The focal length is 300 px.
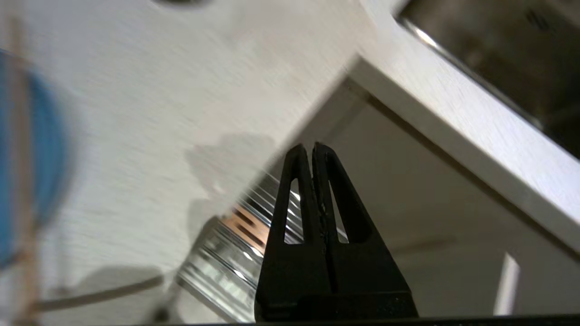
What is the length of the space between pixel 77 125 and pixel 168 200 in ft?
0.313

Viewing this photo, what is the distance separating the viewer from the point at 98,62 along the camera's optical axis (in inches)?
9.88

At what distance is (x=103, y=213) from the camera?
0.213m

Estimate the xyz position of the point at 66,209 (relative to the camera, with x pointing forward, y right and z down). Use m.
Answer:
(0.211, -0.160, 0.032)

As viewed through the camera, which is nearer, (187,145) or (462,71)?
(187,145)

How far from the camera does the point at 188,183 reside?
0.230 metres

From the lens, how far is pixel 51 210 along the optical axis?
0.209m

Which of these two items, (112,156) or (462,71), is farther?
(462,71)

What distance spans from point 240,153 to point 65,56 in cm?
16.8

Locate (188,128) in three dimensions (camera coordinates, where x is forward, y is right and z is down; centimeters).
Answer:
(24.7, -8.4, -3.2)

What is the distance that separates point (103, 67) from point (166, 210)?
0.138 meters

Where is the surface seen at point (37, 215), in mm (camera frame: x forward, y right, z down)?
(207, -177, 35)

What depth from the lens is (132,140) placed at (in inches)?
9.16

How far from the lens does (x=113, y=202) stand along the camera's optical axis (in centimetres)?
21.6

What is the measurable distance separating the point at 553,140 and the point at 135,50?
0.486m

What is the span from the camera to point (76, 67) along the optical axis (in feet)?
0.806

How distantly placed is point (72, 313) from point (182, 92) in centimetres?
18.2

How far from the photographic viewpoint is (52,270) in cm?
19.9

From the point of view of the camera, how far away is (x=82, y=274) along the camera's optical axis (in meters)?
0.201

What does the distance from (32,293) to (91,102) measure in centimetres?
14.3
